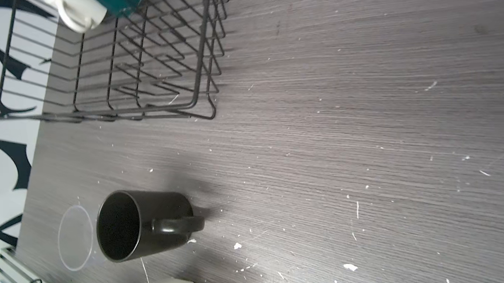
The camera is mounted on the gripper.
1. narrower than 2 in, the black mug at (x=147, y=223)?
Nope.
